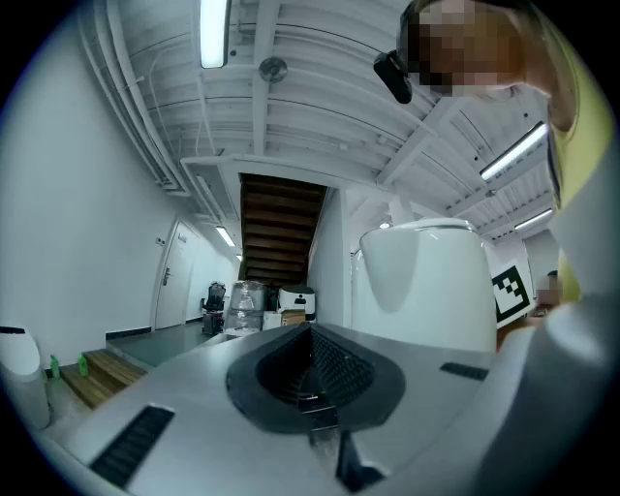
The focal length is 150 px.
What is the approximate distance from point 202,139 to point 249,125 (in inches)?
26.50

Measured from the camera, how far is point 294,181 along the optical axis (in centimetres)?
209.3

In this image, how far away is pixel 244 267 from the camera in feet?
9.585

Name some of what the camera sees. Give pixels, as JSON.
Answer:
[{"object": "kettle", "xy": [426, 282]}]

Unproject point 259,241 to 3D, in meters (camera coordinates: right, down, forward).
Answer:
(-0.948, -0.136, 2.638)

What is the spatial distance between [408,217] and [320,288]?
171.1 centimetres

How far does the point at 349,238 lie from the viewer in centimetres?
173.1

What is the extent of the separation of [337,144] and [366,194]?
32.62 inches

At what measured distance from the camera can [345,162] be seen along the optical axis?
180.0 centimetres

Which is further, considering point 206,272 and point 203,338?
point 206,272

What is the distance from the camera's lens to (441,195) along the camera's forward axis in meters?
2.059

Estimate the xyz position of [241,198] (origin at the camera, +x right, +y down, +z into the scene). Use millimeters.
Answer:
(-1034, -772, 2033)

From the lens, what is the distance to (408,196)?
198.8 cm

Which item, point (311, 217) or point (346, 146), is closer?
point (346, 146)

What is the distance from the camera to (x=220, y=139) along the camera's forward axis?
4.703 ft

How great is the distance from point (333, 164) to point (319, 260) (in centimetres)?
155.2

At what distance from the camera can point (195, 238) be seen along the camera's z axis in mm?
2949
